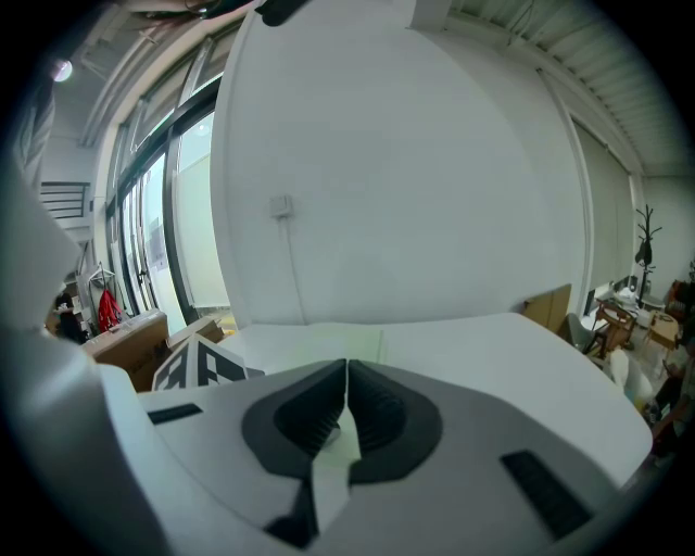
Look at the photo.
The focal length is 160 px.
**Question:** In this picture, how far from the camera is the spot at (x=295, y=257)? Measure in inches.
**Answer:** 25.3 in.

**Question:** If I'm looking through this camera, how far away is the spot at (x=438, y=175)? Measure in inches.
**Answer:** 20.3 in.

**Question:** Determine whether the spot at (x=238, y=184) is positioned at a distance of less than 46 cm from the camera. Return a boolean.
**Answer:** False

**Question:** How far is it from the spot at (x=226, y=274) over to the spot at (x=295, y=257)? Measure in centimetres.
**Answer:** 37.4 cm.

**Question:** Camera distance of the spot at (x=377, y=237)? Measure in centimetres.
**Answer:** 59.2 cm.

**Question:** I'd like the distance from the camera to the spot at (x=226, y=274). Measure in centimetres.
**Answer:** 66.0 cm.

